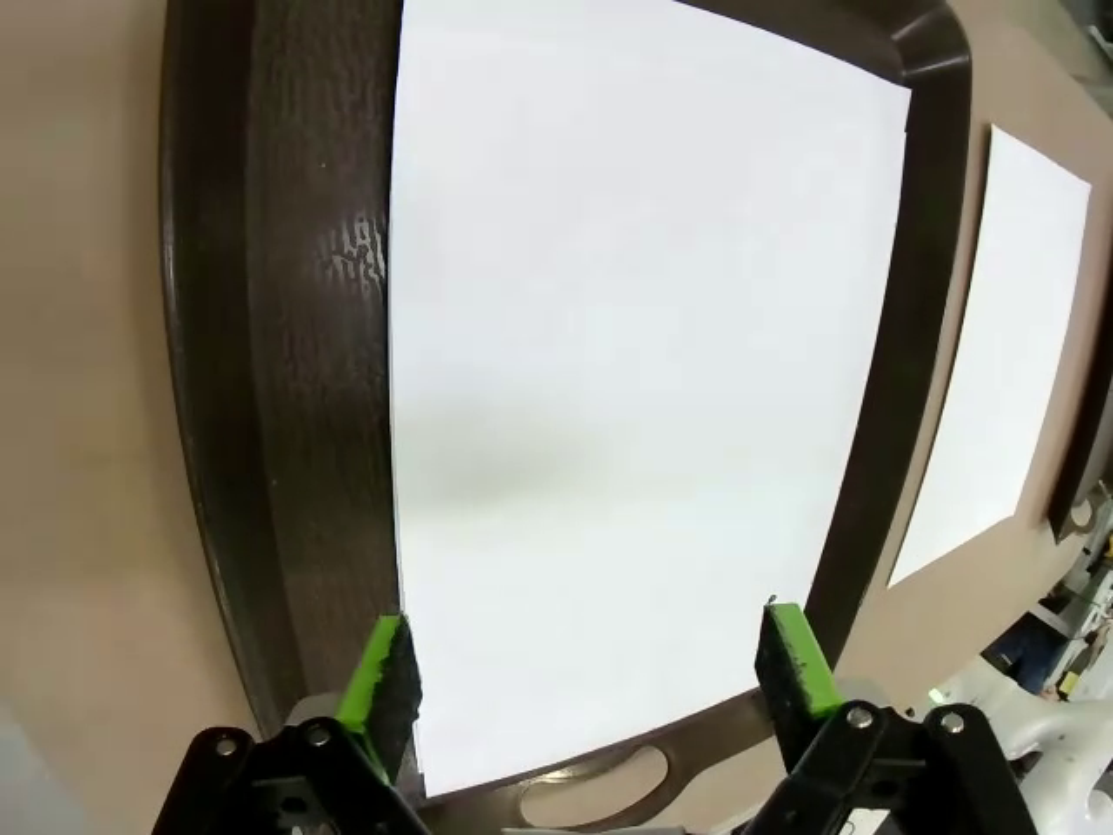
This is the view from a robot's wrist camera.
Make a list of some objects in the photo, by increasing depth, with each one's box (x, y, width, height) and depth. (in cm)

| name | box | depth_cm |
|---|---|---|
| dark brown tray | [160, 0, 810, 826] | 13.4 |
| white paper sheet | [390, 0, 518, 795] | 19.1 |
| white paper sheet | [890, 127, 200, 457] | 31.4 |

